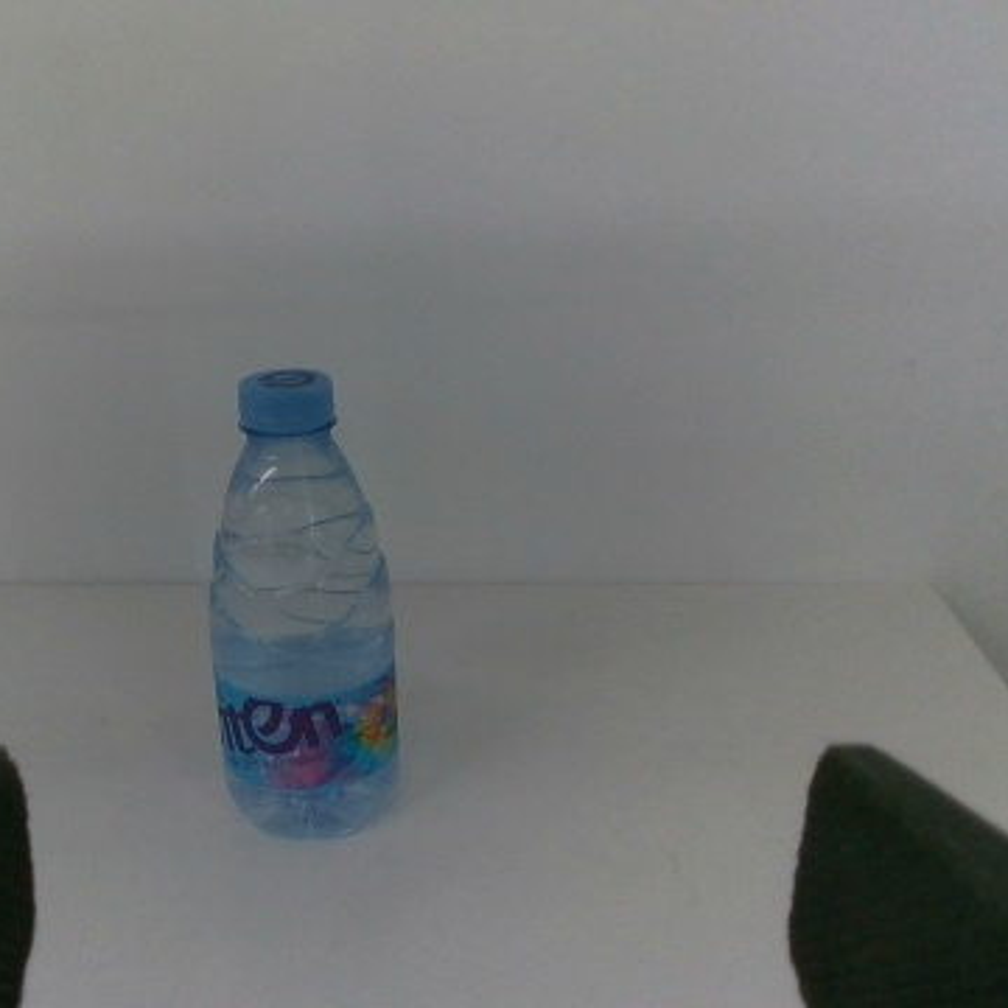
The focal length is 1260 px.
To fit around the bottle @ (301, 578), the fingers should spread 2.4 in.
